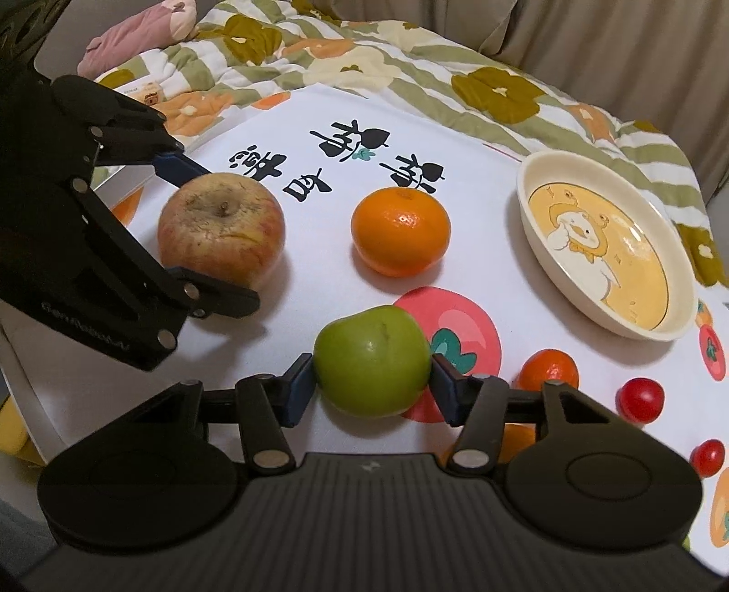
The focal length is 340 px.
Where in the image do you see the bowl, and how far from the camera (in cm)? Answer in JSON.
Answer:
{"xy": [592, 314], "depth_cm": 18.5}

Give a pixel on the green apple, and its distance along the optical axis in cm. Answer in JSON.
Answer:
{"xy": [372, 362], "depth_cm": 11.8}

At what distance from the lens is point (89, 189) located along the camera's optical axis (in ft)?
0.299

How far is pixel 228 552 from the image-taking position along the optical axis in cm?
3.3

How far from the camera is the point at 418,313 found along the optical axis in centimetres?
19.8

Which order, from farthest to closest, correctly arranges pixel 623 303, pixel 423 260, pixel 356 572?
pixel 623 303, pixel 423 260, pixel 356 572

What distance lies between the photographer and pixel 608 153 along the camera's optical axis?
2.082 ft

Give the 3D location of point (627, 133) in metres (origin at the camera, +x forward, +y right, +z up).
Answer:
(0.794, 0.851, 0.488)

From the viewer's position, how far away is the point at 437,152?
0.295 meters

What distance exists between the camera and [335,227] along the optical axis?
22.9cm

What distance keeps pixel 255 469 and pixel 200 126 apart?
75.2cm

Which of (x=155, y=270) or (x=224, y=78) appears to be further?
(x=224, y=78)

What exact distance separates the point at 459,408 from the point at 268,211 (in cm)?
12.5

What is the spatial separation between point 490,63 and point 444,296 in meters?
0.991

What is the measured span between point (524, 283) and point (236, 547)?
0.737ft

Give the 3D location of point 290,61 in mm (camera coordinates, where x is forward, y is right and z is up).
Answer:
(792, -221, 618)

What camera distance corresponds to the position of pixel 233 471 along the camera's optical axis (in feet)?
0.166

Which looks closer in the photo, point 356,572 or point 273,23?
point 356,572

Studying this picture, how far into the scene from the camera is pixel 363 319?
0.421ft
